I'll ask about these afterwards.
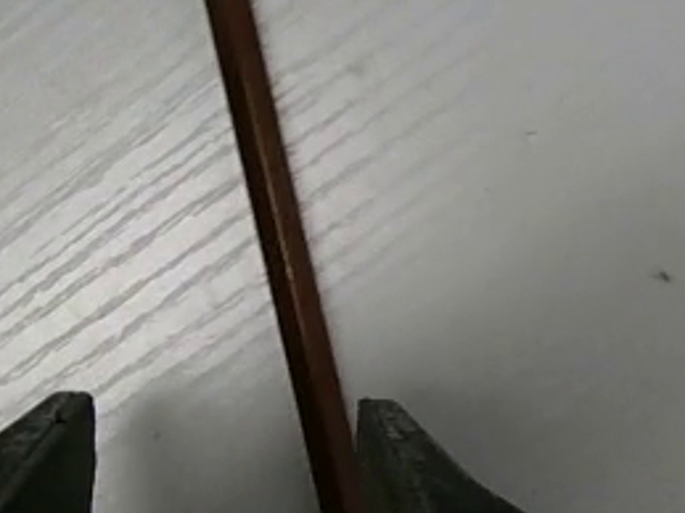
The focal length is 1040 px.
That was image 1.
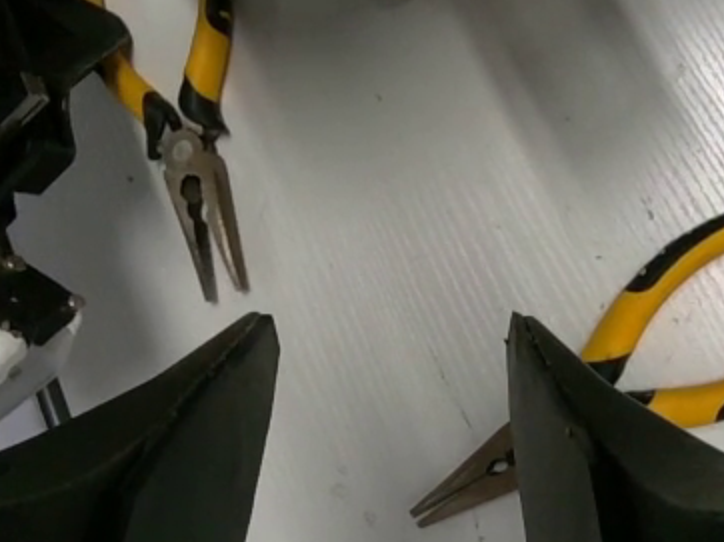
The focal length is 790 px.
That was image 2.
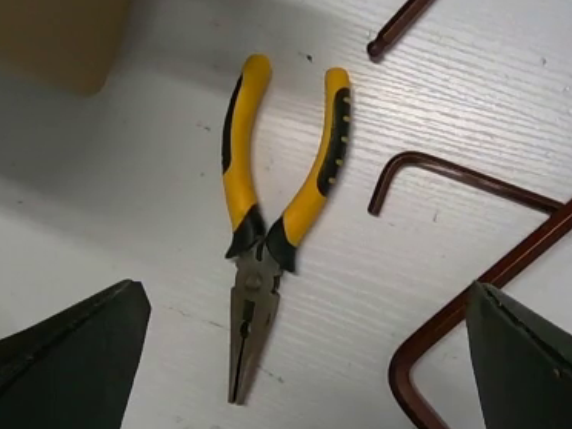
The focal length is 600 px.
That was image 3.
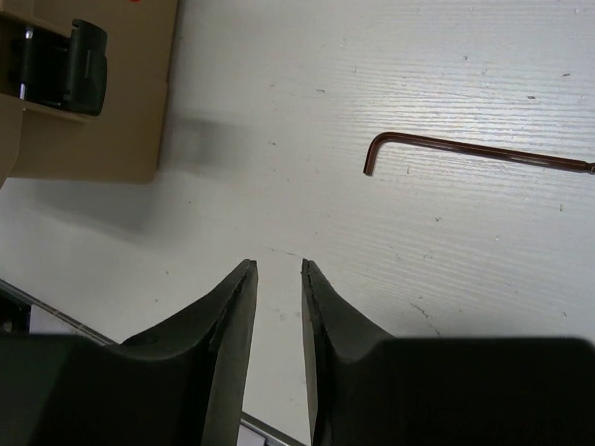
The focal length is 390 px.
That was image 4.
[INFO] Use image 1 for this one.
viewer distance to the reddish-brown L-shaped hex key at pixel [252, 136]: 17.5 centimeters.
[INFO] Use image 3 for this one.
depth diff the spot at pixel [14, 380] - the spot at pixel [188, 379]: -21.0 centimeters.
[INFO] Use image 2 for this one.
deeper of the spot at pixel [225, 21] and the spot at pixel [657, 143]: The spot at pixel [225, 21].
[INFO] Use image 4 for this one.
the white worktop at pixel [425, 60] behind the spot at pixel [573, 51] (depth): 4.2 centimeters.
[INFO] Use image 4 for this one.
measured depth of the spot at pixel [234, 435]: 10.9 centimeters.
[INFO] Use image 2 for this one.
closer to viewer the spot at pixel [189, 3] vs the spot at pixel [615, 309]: The spot at pixel [615, 309].
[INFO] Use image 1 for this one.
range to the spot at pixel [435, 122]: 18.0 centimeters.
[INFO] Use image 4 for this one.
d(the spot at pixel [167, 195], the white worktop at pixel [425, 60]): 27.5 centimeters.
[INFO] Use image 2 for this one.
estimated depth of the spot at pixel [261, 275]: 31.4 centimeters.
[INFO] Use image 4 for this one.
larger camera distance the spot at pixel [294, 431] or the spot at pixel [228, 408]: The spot at pixel [294, 431].
